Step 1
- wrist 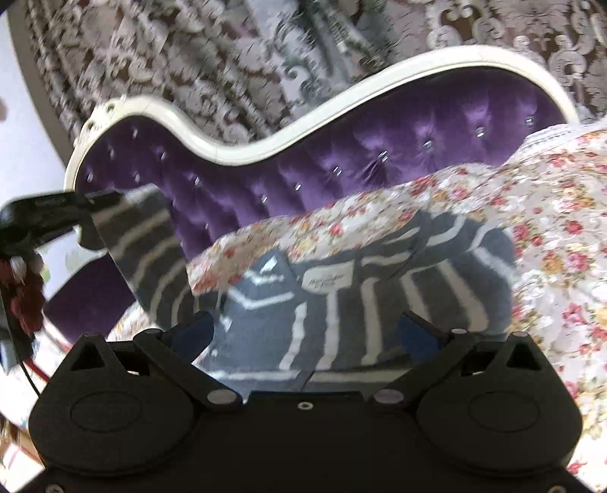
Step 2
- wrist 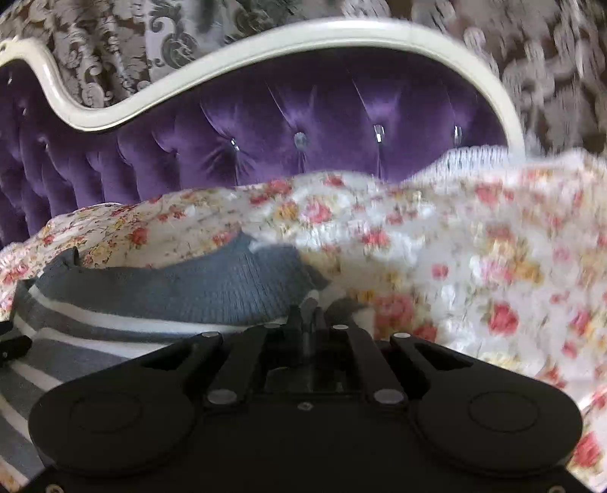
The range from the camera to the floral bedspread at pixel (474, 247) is 0.183 m.
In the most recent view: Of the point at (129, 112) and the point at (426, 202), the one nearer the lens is the point at (426, 202).
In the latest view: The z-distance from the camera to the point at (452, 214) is 0.223 m.
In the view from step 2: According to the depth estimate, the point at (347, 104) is 0.282 m from the camera.
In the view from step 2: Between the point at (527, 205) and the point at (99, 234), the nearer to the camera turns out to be the point at (527, 205).
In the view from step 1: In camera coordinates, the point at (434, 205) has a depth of 0.348 m.
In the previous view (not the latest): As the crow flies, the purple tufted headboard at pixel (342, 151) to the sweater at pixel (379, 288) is 0.300 m.
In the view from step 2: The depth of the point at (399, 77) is 0.262 m.
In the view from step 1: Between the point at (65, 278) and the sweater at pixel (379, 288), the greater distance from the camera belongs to the point at (65, 278).
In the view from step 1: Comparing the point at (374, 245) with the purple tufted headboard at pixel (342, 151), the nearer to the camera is the point at (374, 245).
